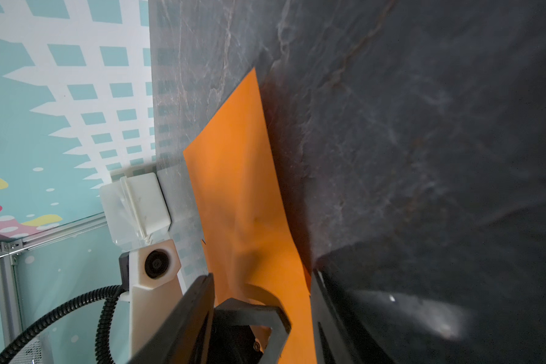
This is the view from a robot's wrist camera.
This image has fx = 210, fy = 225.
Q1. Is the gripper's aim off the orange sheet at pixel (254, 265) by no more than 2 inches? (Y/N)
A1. Y

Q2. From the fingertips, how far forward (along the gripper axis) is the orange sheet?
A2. Measured along the approach axis, the fingertips are short of the orange sheet by 1.8 inches.

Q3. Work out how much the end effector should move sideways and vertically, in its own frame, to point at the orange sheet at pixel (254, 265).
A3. The sideways and vertical offset from the gripper's axis to the orange sheet at pixel (254, 265) is 0.2 inches left and 1.4 inches down.

